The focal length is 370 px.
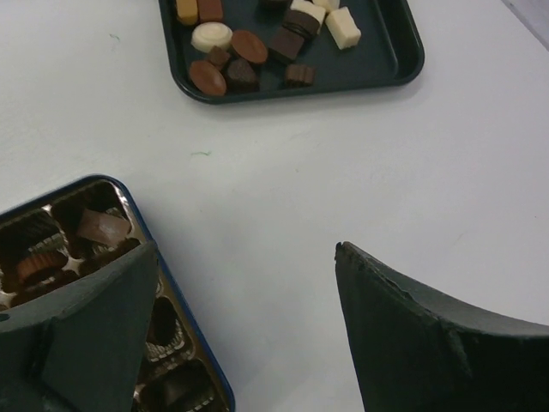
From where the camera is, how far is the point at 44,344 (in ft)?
0.208

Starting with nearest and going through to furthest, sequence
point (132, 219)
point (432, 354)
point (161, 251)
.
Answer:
point (432, 354), point (132, 219), point (161, 251)

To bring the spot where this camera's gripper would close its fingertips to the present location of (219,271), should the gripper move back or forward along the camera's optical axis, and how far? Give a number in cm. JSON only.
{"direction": "forward", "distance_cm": 14.0}

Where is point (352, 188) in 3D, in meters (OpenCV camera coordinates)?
(0.069, -0.015, 0.333)

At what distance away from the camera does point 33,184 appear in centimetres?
27.6

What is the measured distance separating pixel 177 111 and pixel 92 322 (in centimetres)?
26.2

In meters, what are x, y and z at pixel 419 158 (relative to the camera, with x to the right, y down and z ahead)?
(0.135, -0.045, 0.357)

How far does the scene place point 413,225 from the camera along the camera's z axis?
0.337m

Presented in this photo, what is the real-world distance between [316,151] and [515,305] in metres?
0.220

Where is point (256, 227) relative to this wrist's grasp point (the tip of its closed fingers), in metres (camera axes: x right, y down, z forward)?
(-0.003, 0.001, 0.156)

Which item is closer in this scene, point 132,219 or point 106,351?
point 106,351

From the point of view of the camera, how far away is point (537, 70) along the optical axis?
1.373 feet

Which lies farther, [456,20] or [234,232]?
[456,20]

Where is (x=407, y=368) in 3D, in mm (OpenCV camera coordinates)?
(29, 36, 83)

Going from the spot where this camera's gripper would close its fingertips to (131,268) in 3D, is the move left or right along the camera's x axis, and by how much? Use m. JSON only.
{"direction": "left", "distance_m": 0.032}

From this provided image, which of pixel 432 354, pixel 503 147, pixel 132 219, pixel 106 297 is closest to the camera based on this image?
pixel 432 354

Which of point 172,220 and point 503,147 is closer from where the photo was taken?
point 172,220

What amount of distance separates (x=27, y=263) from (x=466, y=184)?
1.214 ft

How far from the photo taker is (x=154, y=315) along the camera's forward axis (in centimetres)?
23.9

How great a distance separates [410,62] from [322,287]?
229 mm

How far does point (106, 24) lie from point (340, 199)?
0.263 metres

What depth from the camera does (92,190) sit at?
23.8cm

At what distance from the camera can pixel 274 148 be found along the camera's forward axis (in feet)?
1.075

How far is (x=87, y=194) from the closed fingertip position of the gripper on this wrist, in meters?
0.147

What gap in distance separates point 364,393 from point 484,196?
1.007ft

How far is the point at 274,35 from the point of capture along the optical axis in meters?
0.342

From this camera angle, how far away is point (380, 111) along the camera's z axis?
0.362 m
